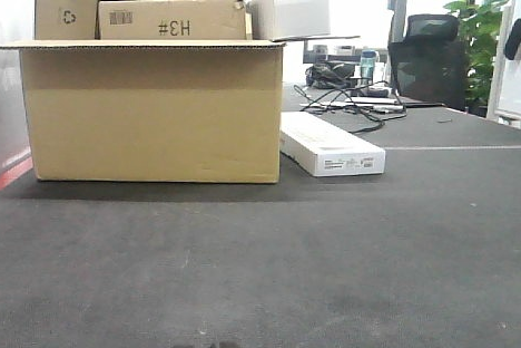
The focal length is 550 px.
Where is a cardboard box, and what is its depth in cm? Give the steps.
Location: (153, 107)
Opposite edges: (27, 111), (281, 111)
Span in the image = 281 - 27 = 254 px
Physical span ≈ 41.7 cm
Distance from the camera = focal length × physical span / span in the image = 550 × 41.7 / 254 = 90.3 cm
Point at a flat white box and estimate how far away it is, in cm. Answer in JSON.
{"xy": [331, 145], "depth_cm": 110.5}
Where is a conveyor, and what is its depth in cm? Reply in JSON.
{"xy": [399, 312], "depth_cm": 53.0}
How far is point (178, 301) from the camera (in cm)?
56.2
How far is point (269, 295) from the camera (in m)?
0.570
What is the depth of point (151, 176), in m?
1.014
